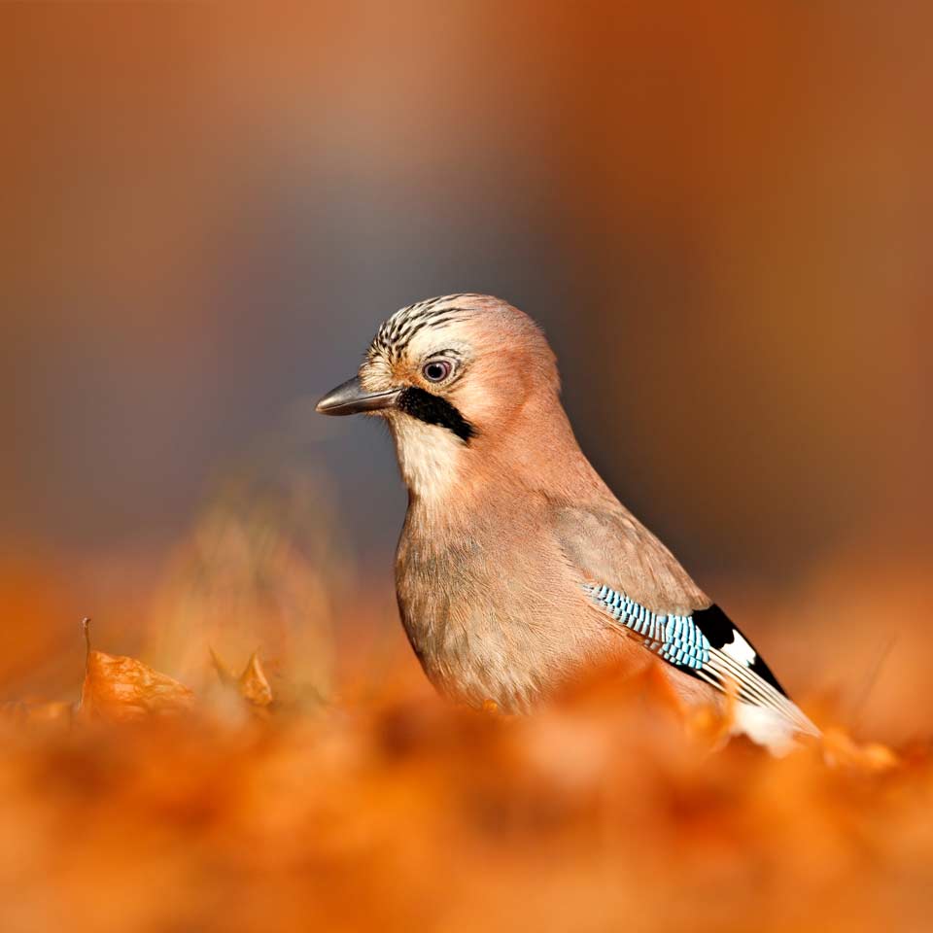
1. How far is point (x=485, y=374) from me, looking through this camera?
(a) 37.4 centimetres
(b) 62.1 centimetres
(b) 62.1 centimetres
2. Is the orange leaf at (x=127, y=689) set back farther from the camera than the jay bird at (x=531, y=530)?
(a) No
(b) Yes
(a) No
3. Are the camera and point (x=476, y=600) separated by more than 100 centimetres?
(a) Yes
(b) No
(b) No
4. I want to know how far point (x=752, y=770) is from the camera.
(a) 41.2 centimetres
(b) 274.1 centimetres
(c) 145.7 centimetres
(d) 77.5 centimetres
(a) 41.2 centimetres
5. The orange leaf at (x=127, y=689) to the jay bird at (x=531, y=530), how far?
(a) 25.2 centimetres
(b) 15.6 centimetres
(b) 15.6 centimetres
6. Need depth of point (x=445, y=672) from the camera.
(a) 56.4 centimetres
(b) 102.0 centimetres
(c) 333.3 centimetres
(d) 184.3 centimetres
(a) 56.4 centimetres
